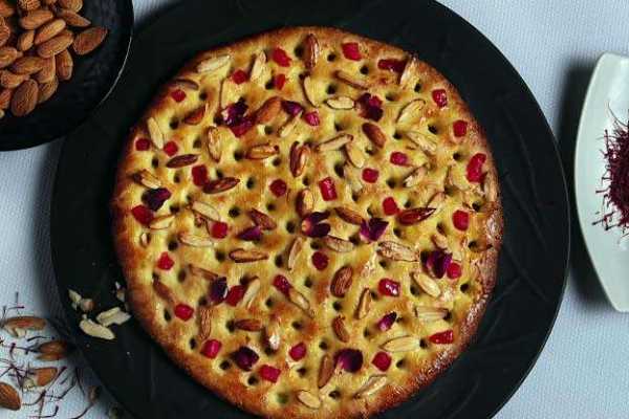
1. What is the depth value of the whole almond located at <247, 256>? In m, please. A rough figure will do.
0.70 m
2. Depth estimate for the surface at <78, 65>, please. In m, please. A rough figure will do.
0.72 m
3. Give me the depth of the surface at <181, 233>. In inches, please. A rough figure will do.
28 in
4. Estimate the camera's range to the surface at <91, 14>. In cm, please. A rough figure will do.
72 cm
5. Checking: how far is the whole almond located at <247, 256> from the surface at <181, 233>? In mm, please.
41 mm
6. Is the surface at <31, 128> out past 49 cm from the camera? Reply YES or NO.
YES
